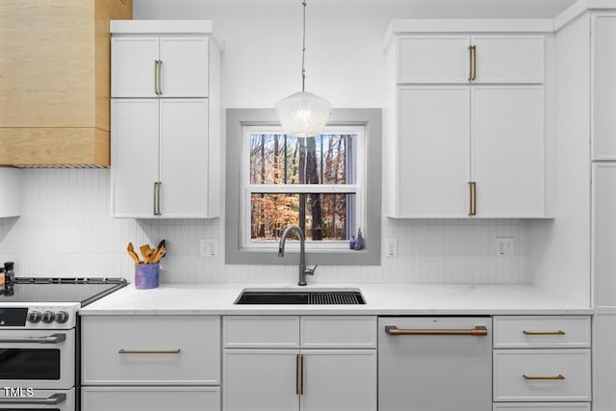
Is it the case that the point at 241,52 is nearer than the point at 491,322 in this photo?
No

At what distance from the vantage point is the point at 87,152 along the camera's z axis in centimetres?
227

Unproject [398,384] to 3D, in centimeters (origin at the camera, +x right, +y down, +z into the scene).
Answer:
(43, 85, 210)

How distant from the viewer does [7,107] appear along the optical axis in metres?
2.28

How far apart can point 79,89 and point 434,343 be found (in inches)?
85.3

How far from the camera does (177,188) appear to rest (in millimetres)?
2400

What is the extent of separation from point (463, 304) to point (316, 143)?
1.29 metres

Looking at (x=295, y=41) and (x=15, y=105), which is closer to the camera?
(x=15, y=105)

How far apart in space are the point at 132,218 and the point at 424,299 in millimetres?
1780

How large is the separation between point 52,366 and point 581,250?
8.39 ft

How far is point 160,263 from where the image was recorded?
2.72m

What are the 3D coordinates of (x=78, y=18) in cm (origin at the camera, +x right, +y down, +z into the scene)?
(-117, -95, 226)

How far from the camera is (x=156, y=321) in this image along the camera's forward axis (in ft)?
6.89

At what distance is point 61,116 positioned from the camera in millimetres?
2271

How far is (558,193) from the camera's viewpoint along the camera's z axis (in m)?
2.33

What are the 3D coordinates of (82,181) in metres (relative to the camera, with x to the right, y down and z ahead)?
(-1.37, -0.15, 2.69)

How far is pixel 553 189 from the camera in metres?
2.36

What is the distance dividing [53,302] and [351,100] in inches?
75.7

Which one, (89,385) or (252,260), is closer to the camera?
(89,385)

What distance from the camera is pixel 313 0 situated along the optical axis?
2.68m

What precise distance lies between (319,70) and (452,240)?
1310 millimetres
